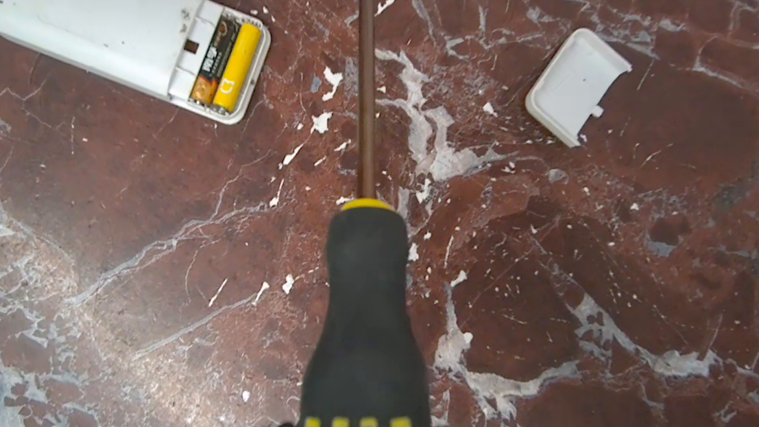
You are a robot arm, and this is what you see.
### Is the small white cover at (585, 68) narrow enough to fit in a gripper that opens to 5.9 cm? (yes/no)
yes

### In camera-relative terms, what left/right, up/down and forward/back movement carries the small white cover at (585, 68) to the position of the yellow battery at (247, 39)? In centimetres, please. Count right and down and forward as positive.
-18.7, -0.8, -2.6

